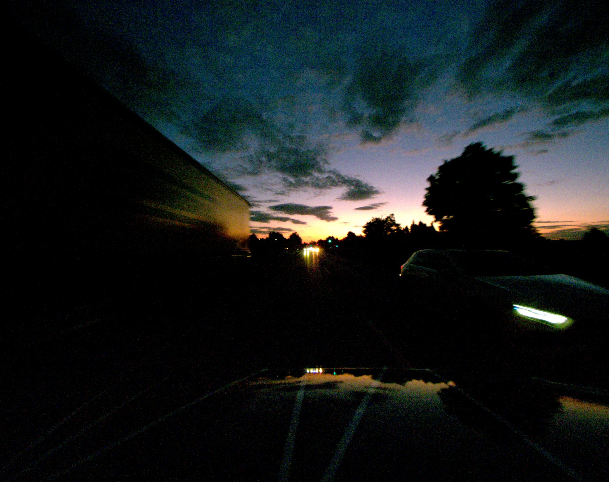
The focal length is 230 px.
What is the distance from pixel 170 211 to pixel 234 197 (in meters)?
4.64

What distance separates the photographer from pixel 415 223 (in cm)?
6261

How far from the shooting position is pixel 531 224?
2381cm

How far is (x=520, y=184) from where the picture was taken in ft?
81.3

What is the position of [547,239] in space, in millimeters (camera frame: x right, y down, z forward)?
(65627, -503, 61598)

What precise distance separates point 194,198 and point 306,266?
1397 cm

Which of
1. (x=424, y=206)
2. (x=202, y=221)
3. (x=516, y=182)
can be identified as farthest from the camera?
(x=424, y=206)

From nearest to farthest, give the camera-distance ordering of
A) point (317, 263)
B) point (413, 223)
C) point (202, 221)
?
point (202, 221), point (317, 263), point (413, 223)

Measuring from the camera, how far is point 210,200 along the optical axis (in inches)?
297

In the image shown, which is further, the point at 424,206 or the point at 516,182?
the point at 424,206

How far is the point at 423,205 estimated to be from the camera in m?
31.9

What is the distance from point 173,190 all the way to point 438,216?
33338 mm

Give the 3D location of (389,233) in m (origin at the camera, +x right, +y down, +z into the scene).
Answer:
(21.23, -1.76, 57.82)

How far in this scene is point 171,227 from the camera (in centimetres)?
534

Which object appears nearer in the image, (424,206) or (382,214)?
(424,206)

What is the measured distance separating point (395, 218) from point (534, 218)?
40.1 meters

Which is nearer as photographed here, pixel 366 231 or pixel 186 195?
pixel 186 195

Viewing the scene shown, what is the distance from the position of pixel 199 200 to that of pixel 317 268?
1145 centimetres

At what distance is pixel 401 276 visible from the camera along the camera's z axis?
20.0 feet

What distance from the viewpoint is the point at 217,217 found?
8.05 m

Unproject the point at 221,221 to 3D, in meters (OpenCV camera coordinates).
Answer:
(-2.98, -0.71, 8.45)

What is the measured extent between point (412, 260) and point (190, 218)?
19.4 feet

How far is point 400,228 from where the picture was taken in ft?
204
